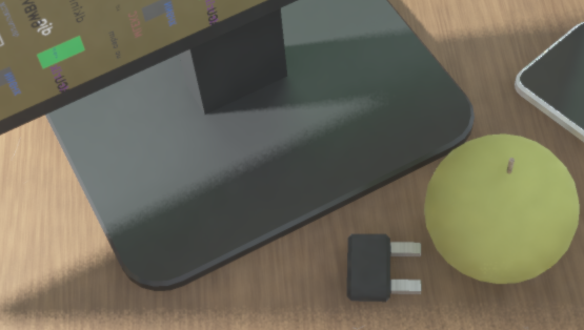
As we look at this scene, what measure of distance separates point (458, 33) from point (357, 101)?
0.09m

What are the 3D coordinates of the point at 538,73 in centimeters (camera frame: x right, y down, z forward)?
(14.3, -5.3, 58.1)

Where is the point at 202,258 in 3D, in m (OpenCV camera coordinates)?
(-0.048, 0.050, 0.526)

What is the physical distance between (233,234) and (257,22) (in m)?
0.12

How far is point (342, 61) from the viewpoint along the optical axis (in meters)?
0.59

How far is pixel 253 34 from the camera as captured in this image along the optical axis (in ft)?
1.78

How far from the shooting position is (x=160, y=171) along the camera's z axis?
557 millimetres

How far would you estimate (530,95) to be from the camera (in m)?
0.57

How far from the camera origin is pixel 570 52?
1.929ft

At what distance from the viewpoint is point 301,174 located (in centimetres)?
55.1

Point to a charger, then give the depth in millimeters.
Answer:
(377, 268), 512 millimeters

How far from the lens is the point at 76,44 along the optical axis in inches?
18.45

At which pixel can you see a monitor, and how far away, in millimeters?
(100, 17), 463 millimeters

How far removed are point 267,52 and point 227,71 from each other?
1.01 inches

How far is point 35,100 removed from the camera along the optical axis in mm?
483
